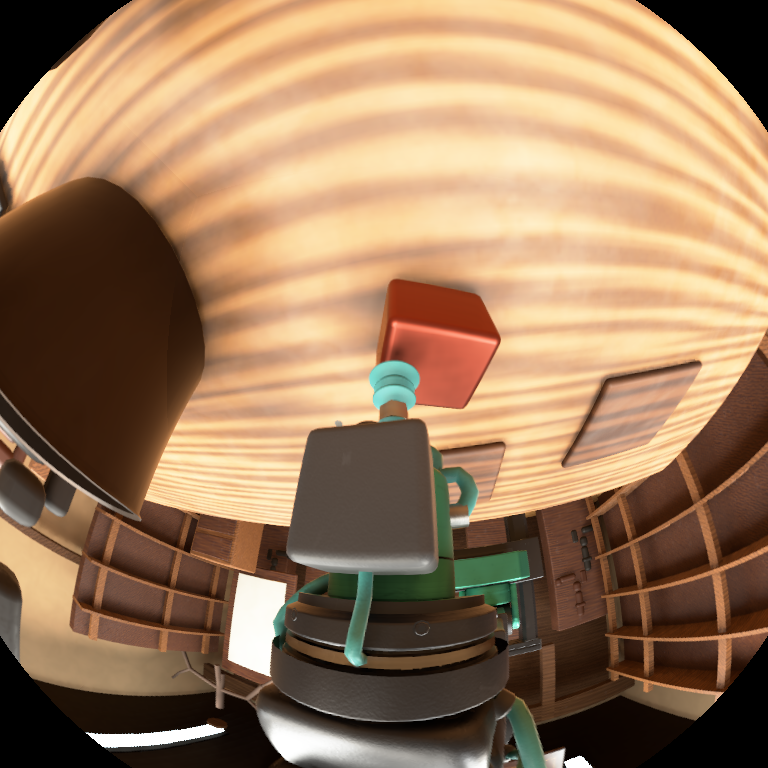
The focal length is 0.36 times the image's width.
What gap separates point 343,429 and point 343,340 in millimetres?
134

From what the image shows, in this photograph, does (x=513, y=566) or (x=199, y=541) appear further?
(x=199, y=541)

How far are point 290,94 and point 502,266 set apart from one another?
0.156 metres

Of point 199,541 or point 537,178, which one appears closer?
point 537,178

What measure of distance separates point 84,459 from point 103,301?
78 mm

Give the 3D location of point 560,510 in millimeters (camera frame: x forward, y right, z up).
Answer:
(2776, 2251, -1614)

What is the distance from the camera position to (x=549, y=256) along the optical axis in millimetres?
139

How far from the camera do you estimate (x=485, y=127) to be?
90 mm

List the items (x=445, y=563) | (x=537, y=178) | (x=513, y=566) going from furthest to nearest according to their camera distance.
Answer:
(x=513, y=566) > (x=537, y=178) > (x=445, y=563)

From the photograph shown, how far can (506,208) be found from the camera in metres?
0.122

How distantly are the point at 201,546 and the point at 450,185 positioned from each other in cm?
352.8

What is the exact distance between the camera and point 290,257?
0.148 meters

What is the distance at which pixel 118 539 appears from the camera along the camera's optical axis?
148.1cm

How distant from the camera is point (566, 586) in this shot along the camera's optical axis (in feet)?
6.894

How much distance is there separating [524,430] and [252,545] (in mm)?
3280

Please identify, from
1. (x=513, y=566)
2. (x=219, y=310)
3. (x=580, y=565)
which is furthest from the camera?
(x=580, y=565)

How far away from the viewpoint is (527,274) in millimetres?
150

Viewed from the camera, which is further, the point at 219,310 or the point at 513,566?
the point at 513,566

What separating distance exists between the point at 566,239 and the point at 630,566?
3532 mm

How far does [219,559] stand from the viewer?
2133 mm

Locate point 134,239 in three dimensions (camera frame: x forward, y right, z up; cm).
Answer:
(10.0, -14.8, 8.6)

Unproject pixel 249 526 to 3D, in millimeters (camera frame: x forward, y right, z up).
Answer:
(2556, -1501, -1591)

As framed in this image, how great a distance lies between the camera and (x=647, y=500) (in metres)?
1.590
